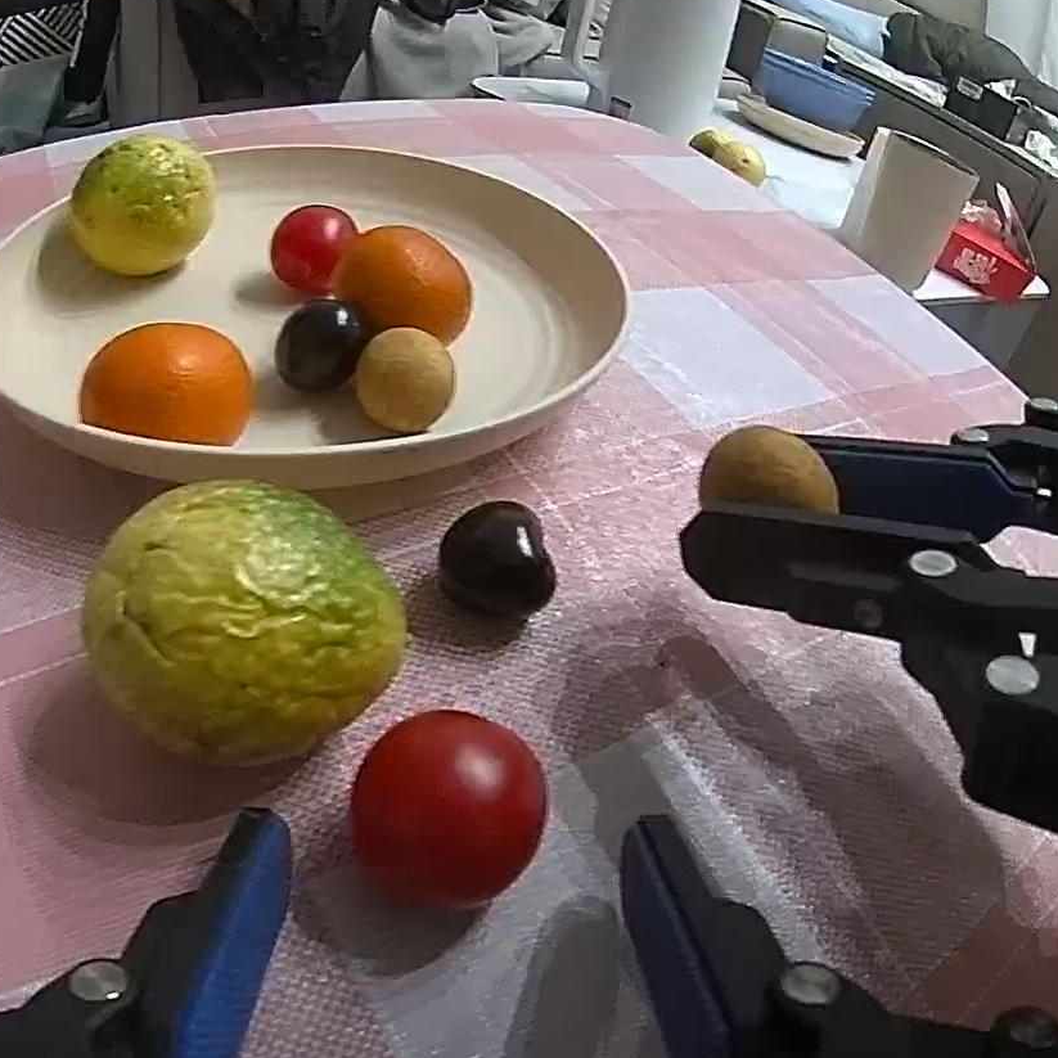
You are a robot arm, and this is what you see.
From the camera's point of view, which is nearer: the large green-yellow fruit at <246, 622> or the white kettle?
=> large green-yellow fruit
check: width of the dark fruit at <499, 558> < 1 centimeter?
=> no
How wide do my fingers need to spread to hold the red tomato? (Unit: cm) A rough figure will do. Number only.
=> 3
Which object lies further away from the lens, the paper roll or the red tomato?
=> paper roll
